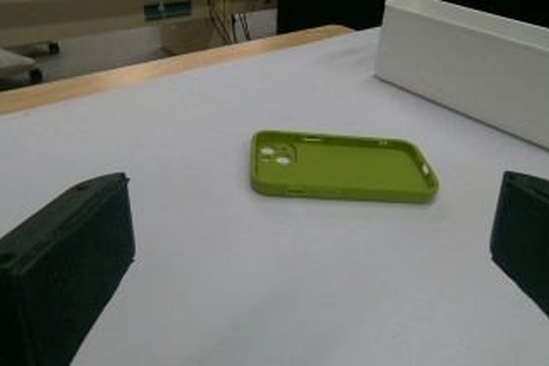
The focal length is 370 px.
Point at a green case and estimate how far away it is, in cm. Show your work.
Position in the image: (305, 165)
Edges: (252, 162), (433, 173)
Apparent size = √((433 − 252)² + (173 − 162)²) = 181 px
Actual size ≈ 15.4 cm
Depth = focal length × actual size / apparent size = 370 × 15.4 / 181 = 31.5 cm
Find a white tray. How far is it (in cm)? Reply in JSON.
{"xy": [537, 80], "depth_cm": 35.8}
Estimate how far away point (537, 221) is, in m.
0.073
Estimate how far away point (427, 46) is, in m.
0.421
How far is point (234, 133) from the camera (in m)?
0.351
